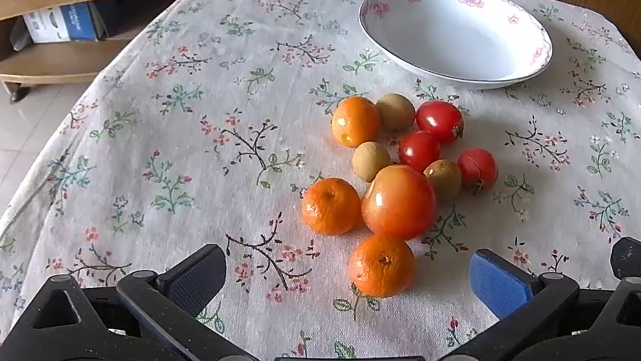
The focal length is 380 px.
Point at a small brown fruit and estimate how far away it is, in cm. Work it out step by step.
Position in the image: (395, 108)
Edge pixels: (391, 93), (401, 129)
Apparent span = √((401 − 391)² + (129 − 93)²) = 37 px
Actual span ≈ 2.7 cm
Distance from the camera = focal length × actual span ÷ apparent span = 380 × 2.7 ÷ 37 = 27.7 cm
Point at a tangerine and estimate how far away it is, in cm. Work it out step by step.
Position in the image: (381, 265)
Edge pixels: (349, 264), (413, 268)
Apparent span = √((413 − 349)² + (268 − 264)²) = 64 px
Actual span ≈ 3.3 cm
Distance from the camera = focal length × actual span ÷ apparent span = 380 × 3.3 ÷ 64 = 19.6 cm
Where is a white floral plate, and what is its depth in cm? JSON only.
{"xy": [463, 36], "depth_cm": 35.9}
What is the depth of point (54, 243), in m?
0.192
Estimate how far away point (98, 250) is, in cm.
19.7
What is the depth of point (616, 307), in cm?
6.9
